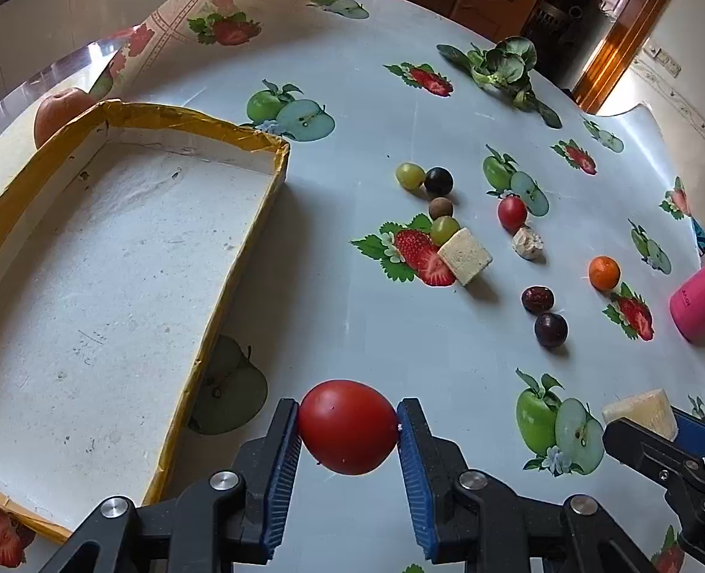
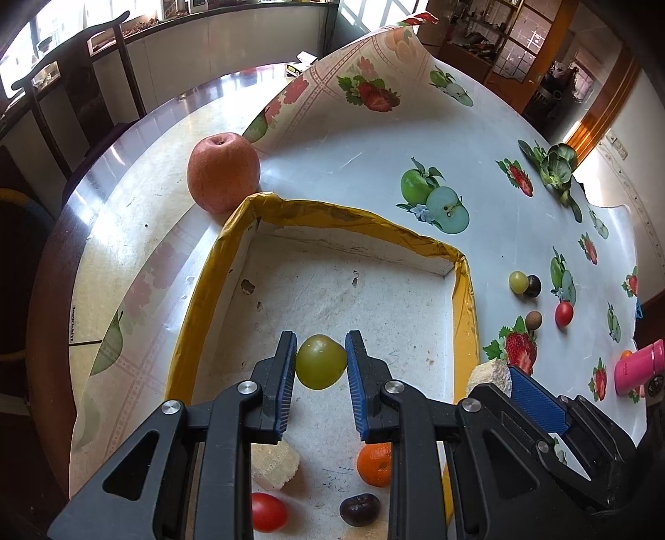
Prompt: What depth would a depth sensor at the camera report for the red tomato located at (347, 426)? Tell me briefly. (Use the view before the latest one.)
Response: Maybe 10.3 centimetres.

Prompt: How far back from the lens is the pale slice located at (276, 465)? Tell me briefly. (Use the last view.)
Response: Close to 11.6 centimetres.

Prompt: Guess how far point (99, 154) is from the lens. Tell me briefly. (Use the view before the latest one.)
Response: About 26.3 centimetres from the camera.

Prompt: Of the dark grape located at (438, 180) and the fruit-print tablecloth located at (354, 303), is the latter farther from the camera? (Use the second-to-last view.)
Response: No.

